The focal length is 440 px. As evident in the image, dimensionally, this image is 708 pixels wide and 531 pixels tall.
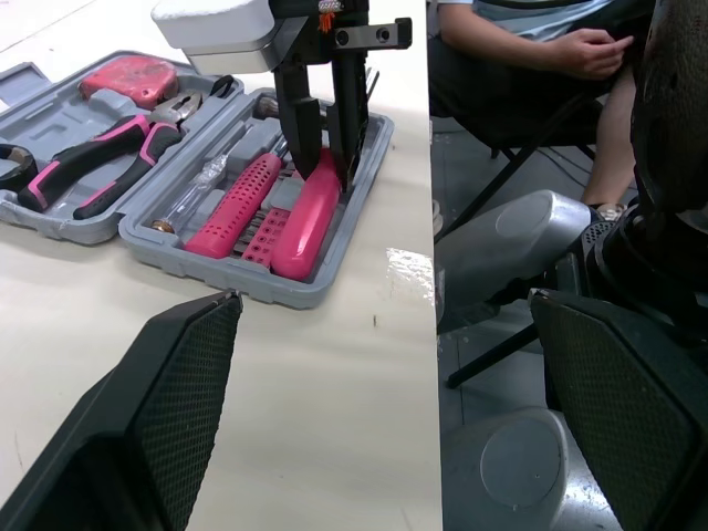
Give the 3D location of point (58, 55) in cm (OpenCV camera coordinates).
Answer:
(-27.4, -19.3, 40.1)

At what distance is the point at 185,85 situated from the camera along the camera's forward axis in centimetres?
36.0

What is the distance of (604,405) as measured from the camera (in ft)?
0.24

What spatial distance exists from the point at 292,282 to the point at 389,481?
0.332 ft

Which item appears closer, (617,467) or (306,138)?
(617,467)

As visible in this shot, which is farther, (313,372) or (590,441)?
(313,372)

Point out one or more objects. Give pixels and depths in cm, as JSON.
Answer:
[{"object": "tool case", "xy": [238, 277], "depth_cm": 21.7}, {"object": "dotted pink screwdriver", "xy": [238, 200], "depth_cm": 25.8}, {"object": "pink tape measure", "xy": [128, 77], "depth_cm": 33.4}, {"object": "hammer", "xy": [304, 216], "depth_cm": 24.1}, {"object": "pliers", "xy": [77, 164], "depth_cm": 26.1}]

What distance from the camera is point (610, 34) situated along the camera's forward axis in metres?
0.86

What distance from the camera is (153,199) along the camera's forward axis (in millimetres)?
244

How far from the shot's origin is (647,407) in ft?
0.21

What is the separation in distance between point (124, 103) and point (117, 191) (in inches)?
4.18

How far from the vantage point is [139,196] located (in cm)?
24.7

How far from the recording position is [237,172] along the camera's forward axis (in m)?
0.29

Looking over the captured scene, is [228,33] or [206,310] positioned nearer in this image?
[206,310]

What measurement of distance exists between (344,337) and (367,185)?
109 millimetres

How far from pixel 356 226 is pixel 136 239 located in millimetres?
127

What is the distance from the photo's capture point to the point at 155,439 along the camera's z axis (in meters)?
0.06

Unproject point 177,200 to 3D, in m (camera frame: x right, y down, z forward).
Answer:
(-0.103, -0.037, 0.255)
